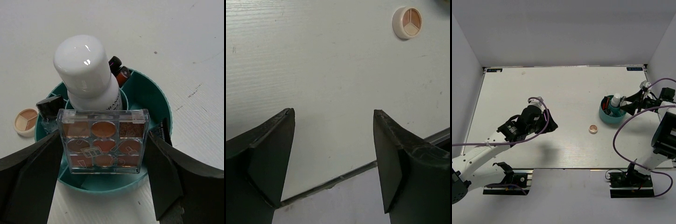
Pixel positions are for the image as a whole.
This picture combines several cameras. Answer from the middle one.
Which way must you shift to be aligned with the compact @ [408, 23]: left or right?
(A) left (B) right
(B)
Along the line the hand is pointing, how far ahead of the fingertips does the compact @ [408, 23] lie?
(A) 0.220 m (B) 0.134 m (C) 0.082 m
(A)
